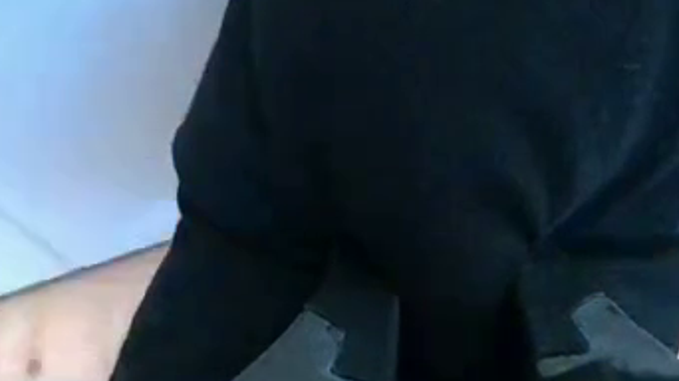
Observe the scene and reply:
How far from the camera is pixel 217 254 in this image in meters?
0.120

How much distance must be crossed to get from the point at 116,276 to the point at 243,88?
208mm

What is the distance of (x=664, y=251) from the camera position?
0.395 feet

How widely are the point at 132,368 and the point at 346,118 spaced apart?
0.215ft

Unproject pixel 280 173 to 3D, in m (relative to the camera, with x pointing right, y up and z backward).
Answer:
(-0.010, 0.003, -0.109)

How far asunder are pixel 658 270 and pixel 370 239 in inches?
2.22

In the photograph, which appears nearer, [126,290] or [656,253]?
[656,253]

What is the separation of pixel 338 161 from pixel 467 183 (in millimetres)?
20

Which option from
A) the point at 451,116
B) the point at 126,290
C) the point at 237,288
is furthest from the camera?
the point at 126,290

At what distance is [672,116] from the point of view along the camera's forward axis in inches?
4.31

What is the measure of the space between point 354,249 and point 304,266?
0.022m

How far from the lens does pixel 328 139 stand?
10.3 centimetres

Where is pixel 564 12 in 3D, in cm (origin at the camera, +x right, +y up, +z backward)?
(3.5, 2.8, -9.8)

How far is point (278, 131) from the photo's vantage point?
0.350 feet

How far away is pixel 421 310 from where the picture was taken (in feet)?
0.324

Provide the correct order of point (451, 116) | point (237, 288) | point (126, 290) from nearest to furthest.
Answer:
point (451, 116), point (237, 288), point (126, 290)

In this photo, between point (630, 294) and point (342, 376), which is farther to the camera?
point (630, 294)

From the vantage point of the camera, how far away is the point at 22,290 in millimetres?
291

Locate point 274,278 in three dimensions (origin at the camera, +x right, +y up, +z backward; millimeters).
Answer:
(-11, -16, -116)

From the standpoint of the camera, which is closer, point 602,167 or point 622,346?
point 622,346

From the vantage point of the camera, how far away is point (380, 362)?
6.5cm

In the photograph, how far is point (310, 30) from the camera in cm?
10.0

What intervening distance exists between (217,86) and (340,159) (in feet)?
0.100
